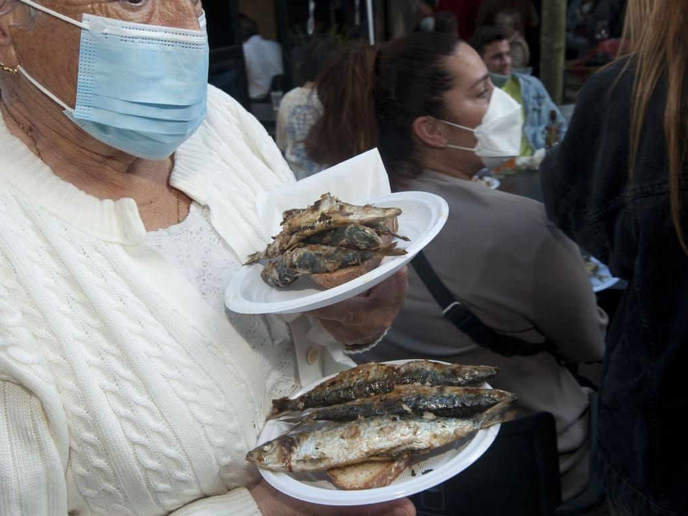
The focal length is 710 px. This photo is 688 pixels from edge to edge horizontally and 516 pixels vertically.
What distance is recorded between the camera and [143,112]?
1.16m

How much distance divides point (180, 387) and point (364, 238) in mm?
386

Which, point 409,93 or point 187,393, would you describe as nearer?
point 187,393

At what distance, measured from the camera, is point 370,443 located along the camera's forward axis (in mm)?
1123

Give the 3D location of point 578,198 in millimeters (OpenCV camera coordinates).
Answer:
(537, -139, 1616)

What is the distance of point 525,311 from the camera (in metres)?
2.14

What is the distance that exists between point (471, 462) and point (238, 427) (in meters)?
0.37

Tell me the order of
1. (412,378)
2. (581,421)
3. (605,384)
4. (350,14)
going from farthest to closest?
1. (350,14)
2. (581,421)
3. (605,384)
4. (412,378)

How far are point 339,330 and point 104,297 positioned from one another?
1.46 feet

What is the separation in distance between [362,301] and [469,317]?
90cm

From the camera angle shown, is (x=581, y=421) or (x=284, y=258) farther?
(x=581, y=421)

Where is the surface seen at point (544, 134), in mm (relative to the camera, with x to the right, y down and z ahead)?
(1268, -783, 4426)

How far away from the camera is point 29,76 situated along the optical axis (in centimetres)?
112

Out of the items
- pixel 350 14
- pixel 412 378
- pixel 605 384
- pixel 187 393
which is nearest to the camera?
pixel 187 393

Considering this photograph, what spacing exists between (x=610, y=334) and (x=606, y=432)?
23cm

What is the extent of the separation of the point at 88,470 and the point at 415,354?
1374mm

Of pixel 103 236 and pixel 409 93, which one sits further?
pixel 409 93

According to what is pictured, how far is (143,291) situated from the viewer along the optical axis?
3.57 ft

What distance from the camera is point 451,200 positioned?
219cm

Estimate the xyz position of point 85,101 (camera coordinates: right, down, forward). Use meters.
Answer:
(-0.42, -0.25, 1.12)

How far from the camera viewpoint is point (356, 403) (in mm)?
1196

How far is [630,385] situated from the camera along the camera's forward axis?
5.14 feet

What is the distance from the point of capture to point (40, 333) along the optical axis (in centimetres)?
101
